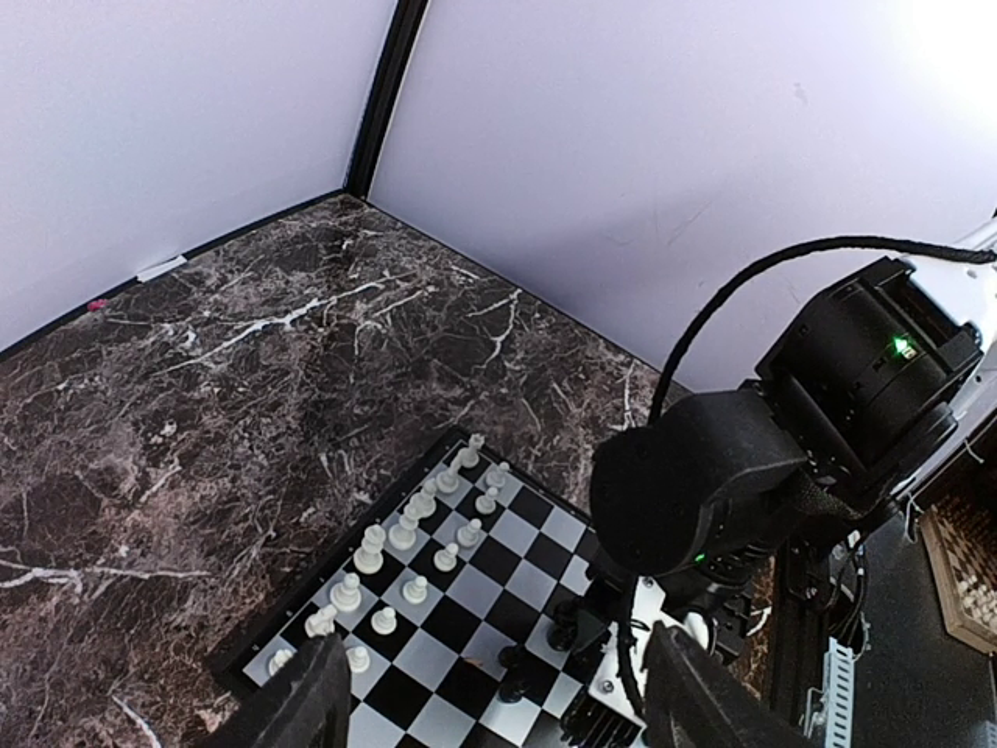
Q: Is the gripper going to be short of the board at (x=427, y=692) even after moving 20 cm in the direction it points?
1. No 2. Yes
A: 1. No
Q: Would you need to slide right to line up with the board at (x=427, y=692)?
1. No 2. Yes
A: 1. No
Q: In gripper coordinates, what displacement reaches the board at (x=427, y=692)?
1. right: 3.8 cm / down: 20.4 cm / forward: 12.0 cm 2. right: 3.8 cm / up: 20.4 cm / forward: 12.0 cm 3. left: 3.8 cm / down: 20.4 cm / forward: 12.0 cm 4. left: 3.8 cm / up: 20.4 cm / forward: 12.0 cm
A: 3. left: 3.8 cm / down: 20.4 cm / forward: 12.0 cm
